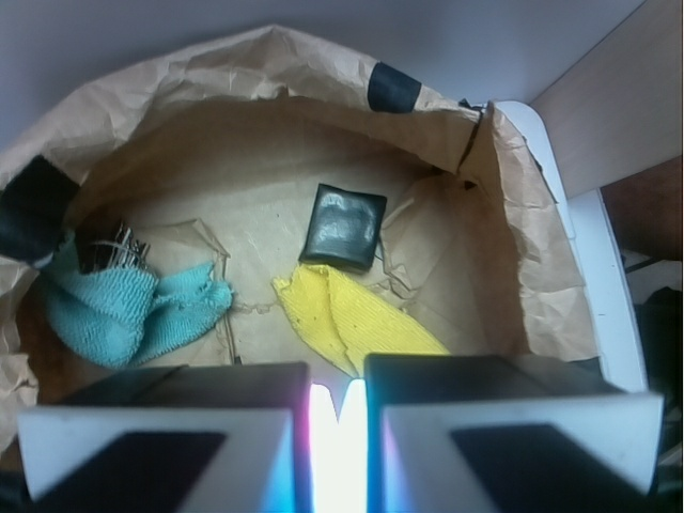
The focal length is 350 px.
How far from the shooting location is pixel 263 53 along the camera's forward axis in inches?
5.37

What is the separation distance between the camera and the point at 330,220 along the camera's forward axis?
0.660ft

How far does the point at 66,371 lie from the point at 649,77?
1.083 feet

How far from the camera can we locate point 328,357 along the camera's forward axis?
214 millimetres

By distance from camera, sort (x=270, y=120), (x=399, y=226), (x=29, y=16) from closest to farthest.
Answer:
(x=29, y=16), (x=270, y=120), (x=399, y=226)

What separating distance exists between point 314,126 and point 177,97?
9.3 cm

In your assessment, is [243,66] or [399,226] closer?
[243,66]

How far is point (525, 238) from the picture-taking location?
123 millimetres

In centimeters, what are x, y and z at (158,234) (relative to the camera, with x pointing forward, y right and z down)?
(20.8, -9.9, -1.6)

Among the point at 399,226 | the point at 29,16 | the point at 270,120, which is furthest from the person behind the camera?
the point at 399,226

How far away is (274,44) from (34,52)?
92mm

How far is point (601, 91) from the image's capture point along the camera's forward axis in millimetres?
190

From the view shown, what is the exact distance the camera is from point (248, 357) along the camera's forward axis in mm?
209

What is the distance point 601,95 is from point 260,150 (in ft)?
0.669

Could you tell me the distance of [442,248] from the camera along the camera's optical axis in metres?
0.226

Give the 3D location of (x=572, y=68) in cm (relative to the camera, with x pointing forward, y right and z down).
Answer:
(20.5, 15.5, -12.1)

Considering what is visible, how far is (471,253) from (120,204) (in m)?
0.217

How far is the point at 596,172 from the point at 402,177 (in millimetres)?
123

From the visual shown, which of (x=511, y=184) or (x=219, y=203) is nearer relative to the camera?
(x=511, y=184)

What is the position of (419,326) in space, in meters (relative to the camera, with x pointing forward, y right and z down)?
(0.214, 0.058, 0.039)

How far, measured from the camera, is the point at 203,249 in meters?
0.212

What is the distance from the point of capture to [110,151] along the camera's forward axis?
12.6cm

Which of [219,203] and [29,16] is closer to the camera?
[29,16]
